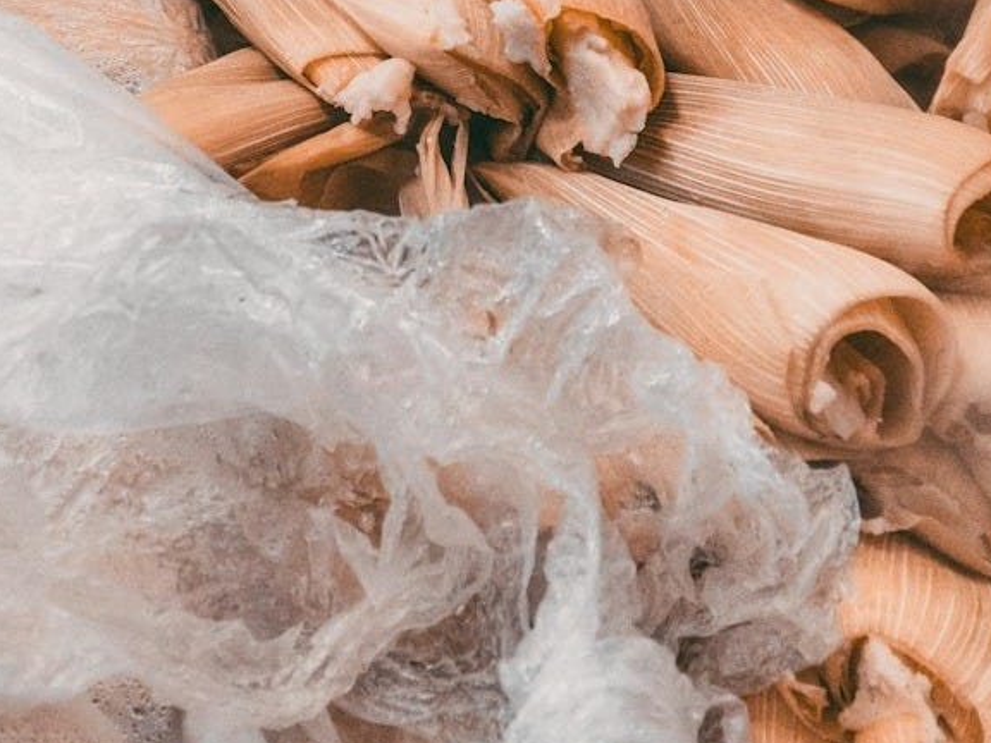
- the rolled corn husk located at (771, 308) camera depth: 702mm
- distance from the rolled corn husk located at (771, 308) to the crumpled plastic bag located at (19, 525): 215mm
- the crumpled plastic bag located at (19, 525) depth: 633mm
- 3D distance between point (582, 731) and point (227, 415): 118mm
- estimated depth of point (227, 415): 650mm
